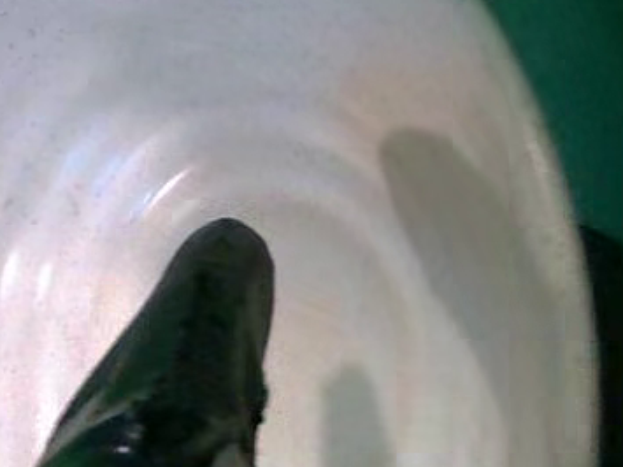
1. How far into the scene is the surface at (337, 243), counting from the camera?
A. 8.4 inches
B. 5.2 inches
B. 5.2 inches
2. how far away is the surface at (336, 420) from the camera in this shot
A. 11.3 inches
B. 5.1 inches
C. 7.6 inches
B. 5.1 inches
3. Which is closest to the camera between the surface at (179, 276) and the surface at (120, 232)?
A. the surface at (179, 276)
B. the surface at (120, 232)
A. the surface at (179, 276)
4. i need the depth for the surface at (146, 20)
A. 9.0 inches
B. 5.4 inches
B. 5.4 inches
